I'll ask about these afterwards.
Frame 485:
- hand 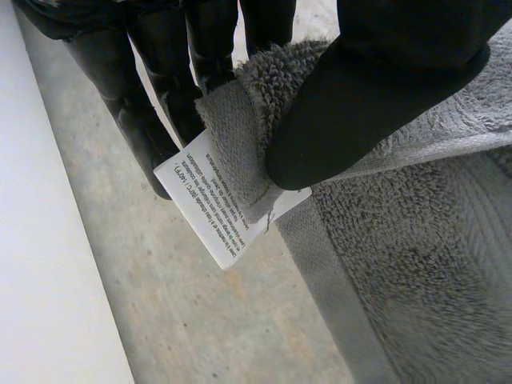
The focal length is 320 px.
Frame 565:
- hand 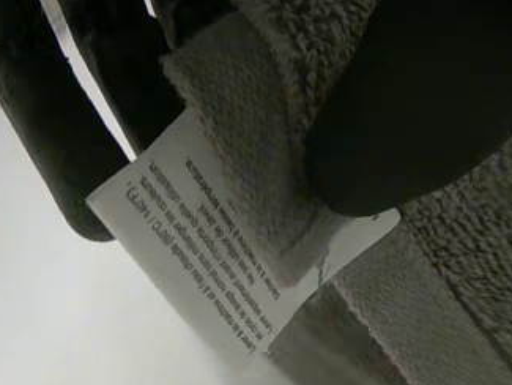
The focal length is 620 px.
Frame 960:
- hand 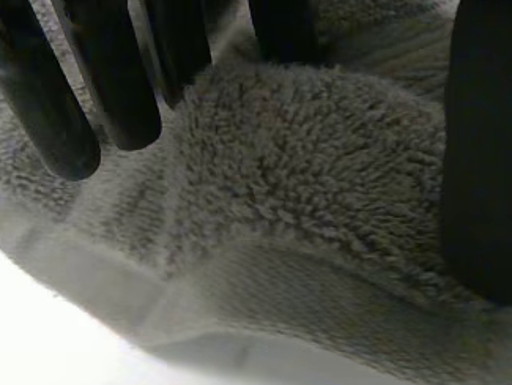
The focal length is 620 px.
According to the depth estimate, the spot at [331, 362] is 12 cm from the camera.
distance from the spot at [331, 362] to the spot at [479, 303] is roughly 3 cm
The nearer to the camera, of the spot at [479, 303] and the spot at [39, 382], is the spot at [479, 303].
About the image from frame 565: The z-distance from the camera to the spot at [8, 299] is 41 cm.
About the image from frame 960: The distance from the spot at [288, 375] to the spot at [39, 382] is 9 cm.
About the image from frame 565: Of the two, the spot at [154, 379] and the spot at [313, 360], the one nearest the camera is the spot at [313, 360].
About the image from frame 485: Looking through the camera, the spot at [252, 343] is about 51 cm away.
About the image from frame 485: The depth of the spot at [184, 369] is 52 cm.
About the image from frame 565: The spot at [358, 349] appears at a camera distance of 23 cm.
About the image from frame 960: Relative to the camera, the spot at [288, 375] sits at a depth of 12 cm.
